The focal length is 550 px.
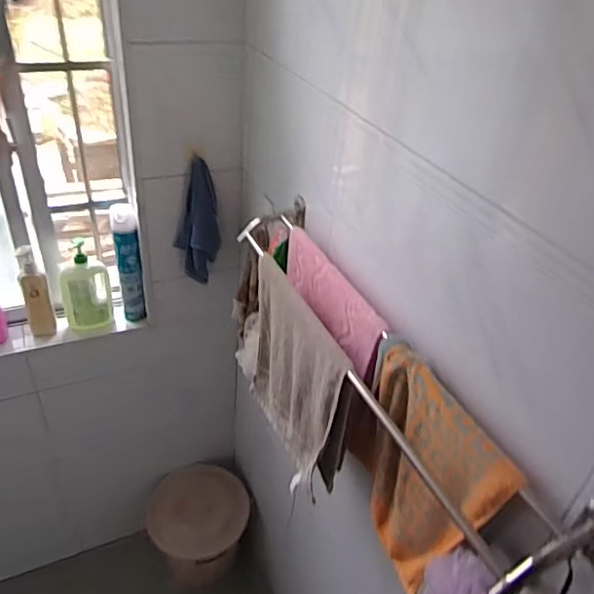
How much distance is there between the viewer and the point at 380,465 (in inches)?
35.34

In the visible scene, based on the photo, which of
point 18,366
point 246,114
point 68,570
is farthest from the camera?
point 68,570

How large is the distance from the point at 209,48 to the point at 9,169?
56.3 centimetres

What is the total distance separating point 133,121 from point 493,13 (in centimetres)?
88.2

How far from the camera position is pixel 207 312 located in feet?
5.563

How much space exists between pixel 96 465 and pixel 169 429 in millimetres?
254

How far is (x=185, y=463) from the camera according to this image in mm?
1934

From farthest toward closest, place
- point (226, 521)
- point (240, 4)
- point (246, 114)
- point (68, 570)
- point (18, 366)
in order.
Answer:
1. point (226, 521)
2. point (68, 570)
3. point (18, 366)
4. point (246, 114)
5. point (240, 4)

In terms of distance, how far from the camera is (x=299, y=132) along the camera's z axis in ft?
3.599

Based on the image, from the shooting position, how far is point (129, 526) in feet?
6.148

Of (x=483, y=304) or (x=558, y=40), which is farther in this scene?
(x=483, y=304)

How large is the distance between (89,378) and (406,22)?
1.373 metres

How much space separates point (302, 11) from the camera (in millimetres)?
956

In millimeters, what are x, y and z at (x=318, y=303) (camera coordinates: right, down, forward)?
(41, 12, 1024)

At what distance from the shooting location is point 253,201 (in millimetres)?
1403

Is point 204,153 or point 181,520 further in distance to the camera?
point 181,520

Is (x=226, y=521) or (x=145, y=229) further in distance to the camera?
(x=226, y=521)

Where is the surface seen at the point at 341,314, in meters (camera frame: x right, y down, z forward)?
(0.077, 0.029, 0.947)

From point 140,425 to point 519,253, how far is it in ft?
4.944

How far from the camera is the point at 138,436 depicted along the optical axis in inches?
72.33

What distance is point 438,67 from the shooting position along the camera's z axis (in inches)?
27.81

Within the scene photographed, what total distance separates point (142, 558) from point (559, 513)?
163.4 cm

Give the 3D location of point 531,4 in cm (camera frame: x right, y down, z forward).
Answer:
(24.4, -30.4, 56.9)
